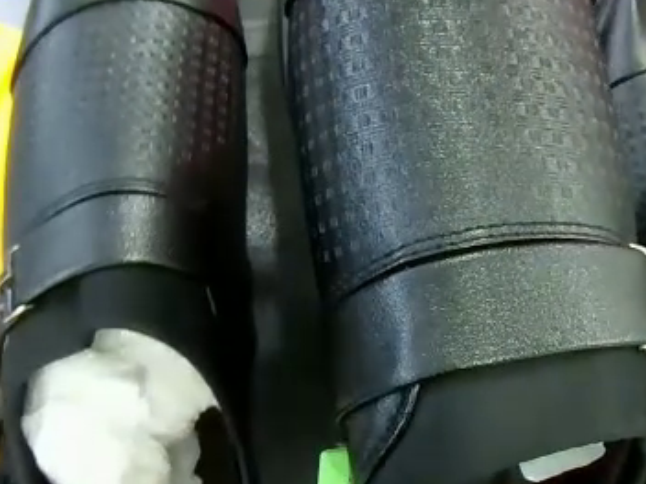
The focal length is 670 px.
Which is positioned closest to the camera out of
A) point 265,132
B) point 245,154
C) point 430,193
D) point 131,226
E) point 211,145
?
point 430,193

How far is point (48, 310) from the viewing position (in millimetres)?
161

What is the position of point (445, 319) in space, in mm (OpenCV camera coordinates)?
(21, 13, 111)

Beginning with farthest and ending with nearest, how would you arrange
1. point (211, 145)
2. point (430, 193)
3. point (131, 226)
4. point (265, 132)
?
point (265, 132), point (211, 145), point (131, 226), point (430, 193)

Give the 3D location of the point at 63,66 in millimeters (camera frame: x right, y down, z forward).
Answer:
(-81, -56, 195)

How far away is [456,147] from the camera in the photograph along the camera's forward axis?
0.118 metres

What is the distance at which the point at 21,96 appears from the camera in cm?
20.7

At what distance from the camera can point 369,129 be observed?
125 mm

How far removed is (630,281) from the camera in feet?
0.379

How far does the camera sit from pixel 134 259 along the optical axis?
160 millimetres

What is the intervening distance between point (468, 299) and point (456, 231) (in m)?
0.012

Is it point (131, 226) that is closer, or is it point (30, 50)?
point (131, 226)

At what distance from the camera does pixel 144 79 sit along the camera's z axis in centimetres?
19.0

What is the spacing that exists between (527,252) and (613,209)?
24 millimetres

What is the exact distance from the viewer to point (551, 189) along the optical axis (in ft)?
0.380

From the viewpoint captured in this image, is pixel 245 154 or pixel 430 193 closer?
pixel 430 193

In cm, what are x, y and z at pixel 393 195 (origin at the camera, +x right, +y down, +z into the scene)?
(1.3, -0.9, 12.0)

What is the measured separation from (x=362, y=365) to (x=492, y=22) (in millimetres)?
71

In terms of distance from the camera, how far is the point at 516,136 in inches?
4.65

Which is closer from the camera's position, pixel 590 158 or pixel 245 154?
pixel 590 158

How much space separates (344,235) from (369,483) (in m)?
0.046

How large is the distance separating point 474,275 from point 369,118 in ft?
0.120

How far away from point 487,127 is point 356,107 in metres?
0.025
